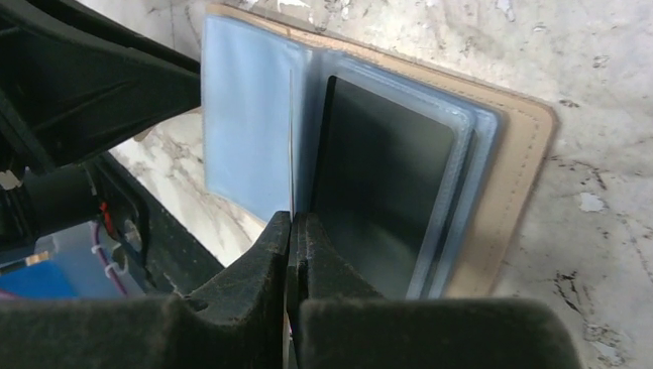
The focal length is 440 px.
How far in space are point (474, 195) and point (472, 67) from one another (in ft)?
0.127

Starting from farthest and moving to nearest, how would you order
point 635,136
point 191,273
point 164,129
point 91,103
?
point 191,273
point 164,129
point 91,103
point 635,136

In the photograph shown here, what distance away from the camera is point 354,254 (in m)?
0.174

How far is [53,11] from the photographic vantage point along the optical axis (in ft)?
0.596

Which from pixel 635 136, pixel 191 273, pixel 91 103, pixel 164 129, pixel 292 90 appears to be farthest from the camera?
pixel 191 273

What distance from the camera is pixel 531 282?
13.8 cm

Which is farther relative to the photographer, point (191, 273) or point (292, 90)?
point (191, 273)

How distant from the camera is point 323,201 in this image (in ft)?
0.584

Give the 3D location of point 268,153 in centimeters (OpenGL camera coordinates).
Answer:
(-2.5, 1.4, -18.9)

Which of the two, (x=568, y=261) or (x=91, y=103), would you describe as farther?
(x=91, y=103)

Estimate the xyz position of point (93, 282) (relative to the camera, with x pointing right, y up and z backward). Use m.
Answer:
(-0.314, -0.132, -0.583)

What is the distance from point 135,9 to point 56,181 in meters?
0.193

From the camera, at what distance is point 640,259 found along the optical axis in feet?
0.376

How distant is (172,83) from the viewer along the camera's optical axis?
0.201 metres

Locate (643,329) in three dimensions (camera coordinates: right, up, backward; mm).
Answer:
(85, -39, -120)

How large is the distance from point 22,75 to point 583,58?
20.0 cm

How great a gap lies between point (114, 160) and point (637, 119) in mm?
375

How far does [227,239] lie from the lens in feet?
0.892

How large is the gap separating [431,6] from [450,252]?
3.11 inches

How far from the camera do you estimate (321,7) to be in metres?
0.162

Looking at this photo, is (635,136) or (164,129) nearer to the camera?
(635,136)

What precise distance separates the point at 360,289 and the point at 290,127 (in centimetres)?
10.3

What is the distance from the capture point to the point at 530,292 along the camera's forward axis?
0.139 metres
